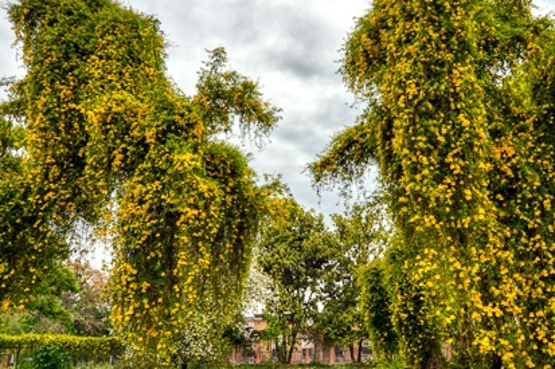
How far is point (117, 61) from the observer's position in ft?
33.3

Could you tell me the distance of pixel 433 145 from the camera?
7.84 m

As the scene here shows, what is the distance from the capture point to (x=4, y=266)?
862 centimetres

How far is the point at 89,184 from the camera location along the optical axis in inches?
364

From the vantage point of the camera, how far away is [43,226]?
9.00 meters

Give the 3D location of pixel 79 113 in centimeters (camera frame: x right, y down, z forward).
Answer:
(-348, -126, 948)

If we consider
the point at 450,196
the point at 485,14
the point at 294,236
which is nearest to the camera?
the point at 450,196

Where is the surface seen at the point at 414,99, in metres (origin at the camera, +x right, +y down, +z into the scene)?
(2.27, -1.38, 8.06)

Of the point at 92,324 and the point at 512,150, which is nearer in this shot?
the point at 512,150

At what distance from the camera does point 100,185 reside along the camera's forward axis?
29.9ft

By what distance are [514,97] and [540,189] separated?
1.89m

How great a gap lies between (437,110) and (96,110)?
19.1ft

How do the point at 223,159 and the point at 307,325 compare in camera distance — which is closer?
the point at 223,159

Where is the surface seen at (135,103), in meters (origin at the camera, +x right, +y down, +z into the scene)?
(-2.47, -1.41, 9.27)

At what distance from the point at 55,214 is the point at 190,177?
8.05 ft

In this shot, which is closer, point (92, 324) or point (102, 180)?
point (102, 180)

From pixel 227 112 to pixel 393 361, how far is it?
720cm

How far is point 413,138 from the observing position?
795 centimetres

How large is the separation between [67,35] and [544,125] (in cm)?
901

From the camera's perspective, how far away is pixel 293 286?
42146 millimetres

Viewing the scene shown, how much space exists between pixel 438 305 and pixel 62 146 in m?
7.07

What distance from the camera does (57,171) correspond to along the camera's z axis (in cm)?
915

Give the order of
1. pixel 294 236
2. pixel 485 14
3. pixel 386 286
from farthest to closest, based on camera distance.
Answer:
pixel 294 236
pixel 386 286
pixel 485 14
